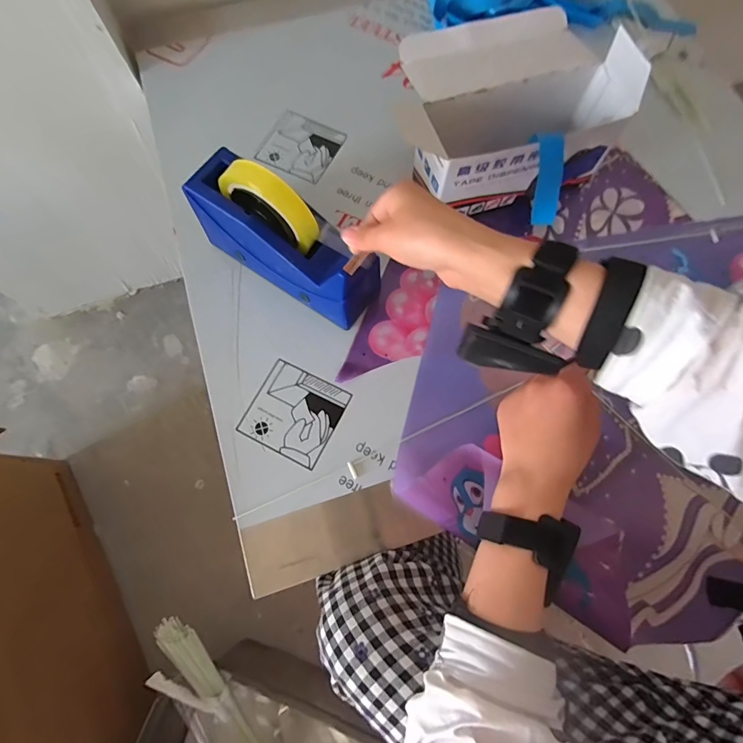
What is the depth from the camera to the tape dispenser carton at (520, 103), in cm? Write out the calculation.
Opposite edges: (398, 111), (638, 109)
Actual size across the view ≈ 28.0 cm
Size in the image = sqrt((638 - 398)^2 + (111 - 109)^2) = 240 px
Focal length ≈ 400 px
Distance from the camera = focal length * actual size / size in the image = 400 * 28.0 / 240 = 46.7 cm
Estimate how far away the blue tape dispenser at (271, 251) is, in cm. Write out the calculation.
Opposite edges: (191, 175), (370, 303)
Actual size across the view ≈ 22.4 cm
Size in the image = sqrt((370 - 191)^2 + (303 - 175)^2) = 220 px
Distance from the camera = focal length * actual size / size in the image = 400 * 22.4 / 220 = 40.7 cm
